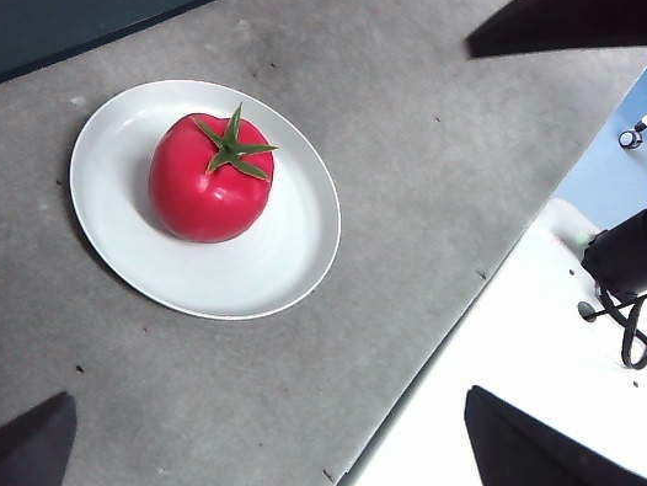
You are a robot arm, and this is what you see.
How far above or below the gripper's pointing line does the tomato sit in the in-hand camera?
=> 0.015 m up
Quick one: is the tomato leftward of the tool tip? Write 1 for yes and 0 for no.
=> 1
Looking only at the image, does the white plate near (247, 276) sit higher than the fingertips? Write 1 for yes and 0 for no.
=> 1
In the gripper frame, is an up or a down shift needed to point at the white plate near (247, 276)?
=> down
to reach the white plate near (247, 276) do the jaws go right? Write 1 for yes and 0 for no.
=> 0
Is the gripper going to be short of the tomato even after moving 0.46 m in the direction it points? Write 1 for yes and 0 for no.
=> 0
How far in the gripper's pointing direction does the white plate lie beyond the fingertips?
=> 0.244 m
